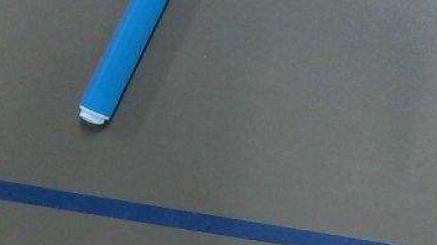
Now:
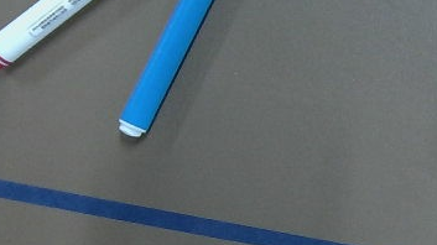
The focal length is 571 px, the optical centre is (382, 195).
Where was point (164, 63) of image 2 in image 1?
[127, 45]
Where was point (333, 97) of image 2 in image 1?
[309, 81]
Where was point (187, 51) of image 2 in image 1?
[152, 32]
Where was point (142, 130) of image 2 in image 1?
[105, 117]
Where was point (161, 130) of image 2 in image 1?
[126, 117]
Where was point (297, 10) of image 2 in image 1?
out of view
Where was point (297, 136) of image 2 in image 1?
[272, 123]
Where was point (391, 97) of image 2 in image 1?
[369, 82]
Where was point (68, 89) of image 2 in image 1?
[21, 72]
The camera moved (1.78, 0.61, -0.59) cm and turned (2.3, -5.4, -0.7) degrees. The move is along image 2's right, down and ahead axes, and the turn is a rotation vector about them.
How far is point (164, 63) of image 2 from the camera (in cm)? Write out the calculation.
Match in image 1: (127, 45)
Lens distortion: small
Corrected for the turn = (127, 45) rotated by (-2.3, 5.4, 0.7) degrees = (193, 72)
Parallax in x = 193 − 164 = 29 px
Pixels from centre = 193 − 382 = -189 px
Depth = (focal length × move right − pixels from centre × move ahead) ÷ parallax = (571 × 1.78 − (-189) × (-0.59)) ÷ 29 = (1016.38 − 111.51) ÷ 29 = 904.87 ÷ 29 = 31.2 cm
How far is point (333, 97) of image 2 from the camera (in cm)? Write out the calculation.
Match in image 1: (309, 81)
Lens distortion: small
Corrected for the turn = (309, 81) rotated by (-2.3, 5.4, 0.7) degrees = (365, 105)
Parallax in x = 365 − 333 = 32 px
Pixels from centre = 365 − 382 = -17 px
Depth = (focal length × move right − pixels from centre × move ahead) ÷ parallax = (571 × 1.78 − (-17) × (-0.59)) ÷ 32 = (1016.38 − 10.03) ÷ 32 = 1006.35 ÷ 32 = 31.4 cm
